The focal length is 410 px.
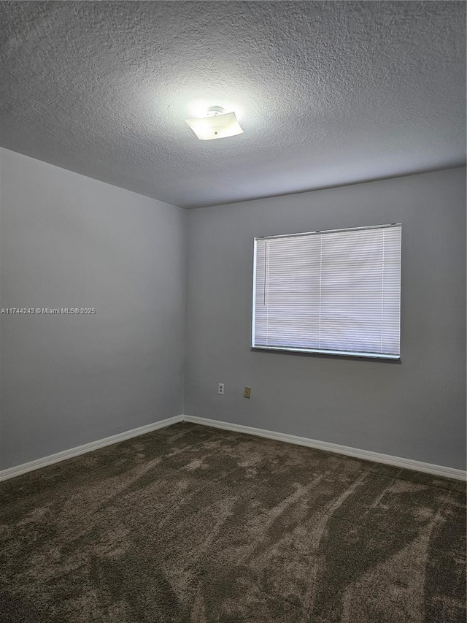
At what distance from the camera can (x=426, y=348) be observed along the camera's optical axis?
3.36 m

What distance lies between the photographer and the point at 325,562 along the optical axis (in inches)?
81.9

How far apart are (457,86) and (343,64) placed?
65 centimetres

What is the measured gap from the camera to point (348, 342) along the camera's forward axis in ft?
12.3

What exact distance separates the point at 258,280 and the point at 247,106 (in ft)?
7.07

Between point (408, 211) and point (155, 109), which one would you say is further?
point (408, 211)

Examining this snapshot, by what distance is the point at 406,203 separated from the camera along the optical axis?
3.47 metres

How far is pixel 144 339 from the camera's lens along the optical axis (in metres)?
4.28

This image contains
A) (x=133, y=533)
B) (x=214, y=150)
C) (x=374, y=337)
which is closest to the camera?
(x=133, y=533)

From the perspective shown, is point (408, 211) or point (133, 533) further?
point (408, 211)

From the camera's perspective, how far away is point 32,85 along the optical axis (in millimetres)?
2145

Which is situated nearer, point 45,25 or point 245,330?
point 45,25

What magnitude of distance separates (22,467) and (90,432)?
0.66 m

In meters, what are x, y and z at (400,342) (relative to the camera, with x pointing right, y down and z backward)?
(1.43, 0.27, -3.48)

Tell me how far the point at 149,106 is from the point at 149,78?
303mm

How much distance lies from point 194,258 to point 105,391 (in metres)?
1.80

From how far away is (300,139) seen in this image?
279 cm

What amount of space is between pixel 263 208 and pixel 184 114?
193 centimetres

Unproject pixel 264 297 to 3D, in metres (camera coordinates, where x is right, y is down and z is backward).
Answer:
(0.33, -0.15, -4.27)

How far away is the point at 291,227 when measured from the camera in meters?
4.08

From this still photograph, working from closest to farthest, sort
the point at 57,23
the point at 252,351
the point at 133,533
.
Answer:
the point at 57,23 → the point at 133,533 → the point at 252,351

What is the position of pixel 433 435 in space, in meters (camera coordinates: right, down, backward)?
(1.64, 1.02, -3.32)

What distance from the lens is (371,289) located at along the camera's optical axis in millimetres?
3641
